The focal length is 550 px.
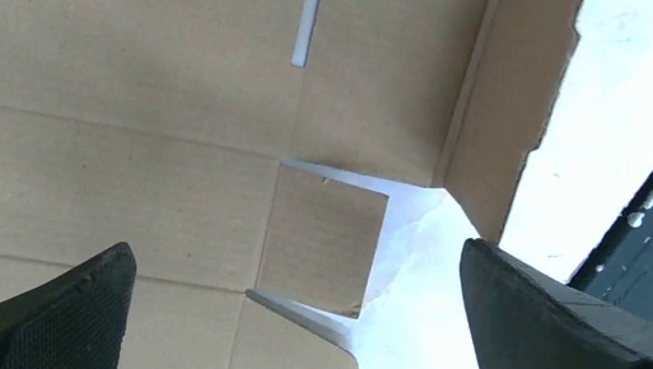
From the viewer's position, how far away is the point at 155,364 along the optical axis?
0.204 m

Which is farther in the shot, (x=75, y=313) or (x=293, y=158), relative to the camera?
(x=293, y=158)

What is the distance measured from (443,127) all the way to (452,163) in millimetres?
12

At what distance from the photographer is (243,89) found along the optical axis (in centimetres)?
17.5

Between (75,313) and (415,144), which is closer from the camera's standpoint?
(75,313)

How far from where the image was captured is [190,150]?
0.179 metres

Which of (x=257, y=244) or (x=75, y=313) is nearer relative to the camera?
(x=75, y=313)

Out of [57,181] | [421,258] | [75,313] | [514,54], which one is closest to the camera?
[75,313]

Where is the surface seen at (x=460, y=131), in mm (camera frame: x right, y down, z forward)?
(44, -18, 186)

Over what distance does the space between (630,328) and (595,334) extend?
0.036ft

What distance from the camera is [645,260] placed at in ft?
0.699

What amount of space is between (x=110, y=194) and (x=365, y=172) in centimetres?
8.7

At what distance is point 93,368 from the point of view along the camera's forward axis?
112 millimetres

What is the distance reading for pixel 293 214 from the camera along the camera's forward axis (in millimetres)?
191

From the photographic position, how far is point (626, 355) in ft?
0.265

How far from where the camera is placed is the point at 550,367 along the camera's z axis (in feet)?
0.317

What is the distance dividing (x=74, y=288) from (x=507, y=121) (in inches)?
4.62

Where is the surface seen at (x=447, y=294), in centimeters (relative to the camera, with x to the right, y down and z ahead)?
(4.5, 4.1, 20.9)

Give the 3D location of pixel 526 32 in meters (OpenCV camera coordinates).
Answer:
(0.055, -0.042, 0.153)

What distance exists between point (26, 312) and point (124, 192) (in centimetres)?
9.5

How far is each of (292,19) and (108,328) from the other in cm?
10.4

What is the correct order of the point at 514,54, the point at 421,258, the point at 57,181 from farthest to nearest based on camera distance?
the point at 421,258 → the point at 57,181 → the point at 514,54

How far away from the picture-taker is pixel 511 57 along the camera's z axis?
159 mm
